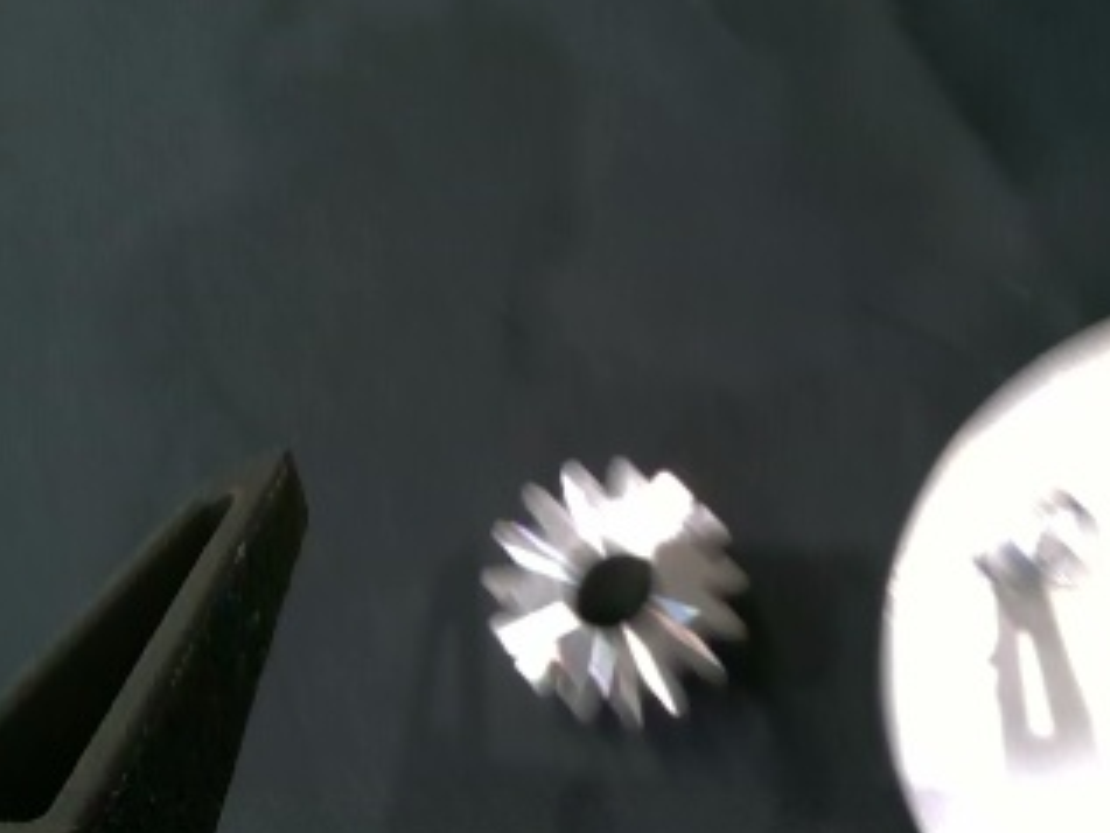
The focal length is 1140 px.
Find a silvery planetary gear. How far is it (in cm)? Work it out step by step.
Pixel: (618, 582)
Edge pixels: (529, 678), (702, 505)
Size in pixels = sqrt((702 - 529)^2 + (678 - 505)^2) = 245 px
Actual size ≈ 4.0 cm
Depth = focal length * actual size / size in pixels = 1140 * 4.0 / 245 = 18.6 cm
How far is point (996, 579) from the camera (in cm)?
20.3
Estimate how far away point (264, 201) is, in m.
0.219
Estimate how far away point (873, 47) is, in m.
0.217
